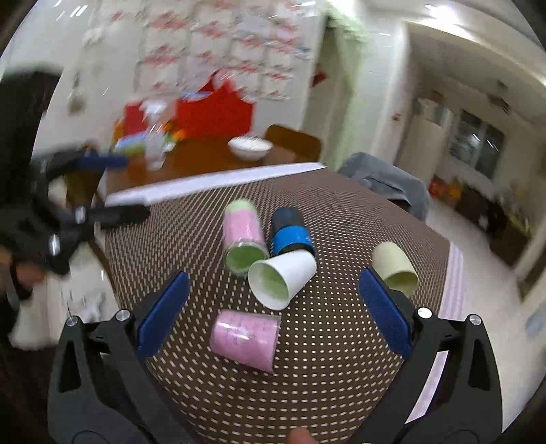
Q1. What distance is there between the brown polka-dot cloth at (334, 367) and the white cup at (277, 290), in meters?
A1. Approximately 0.14 m.

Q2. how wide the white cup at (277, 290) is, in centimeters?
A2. Approximately 6 cm.

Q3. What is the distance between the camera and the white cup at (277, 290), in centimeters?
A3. Approximately 29 cm.

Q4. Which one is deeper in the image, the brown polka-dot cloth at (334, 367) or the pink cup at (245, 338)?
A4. The brown polka-dot cloth.

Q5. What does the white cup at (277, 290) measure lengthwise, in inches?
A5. Approximately 4 in.

